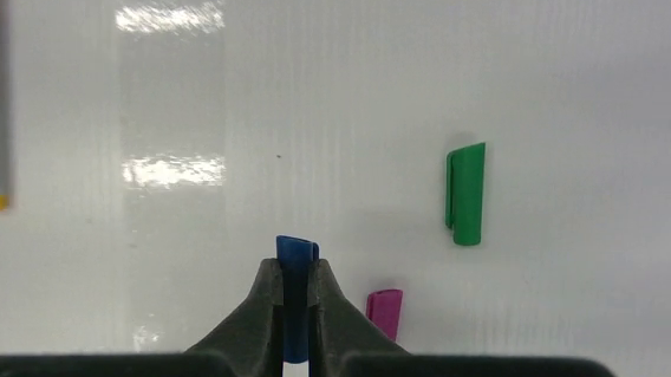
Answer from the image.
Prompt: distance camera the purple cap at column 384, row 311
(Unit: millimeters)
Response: That's 194 millimeters.

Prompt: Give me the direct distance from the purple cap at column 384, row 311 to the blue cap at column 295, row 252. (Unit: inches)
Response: Approximately 2.7 inches.

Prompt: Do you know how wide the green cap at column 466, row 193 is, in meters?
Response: Close to 0.014 meters.

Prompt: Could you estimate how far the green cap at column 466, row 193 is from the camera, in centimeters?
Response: Somewhere near 18.3 centimeters.

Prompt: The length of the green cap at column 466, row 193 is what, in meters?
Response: close to 0.039 meters

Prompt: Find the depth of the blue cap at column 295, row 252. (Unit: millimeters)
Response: 142 millimeters or so.

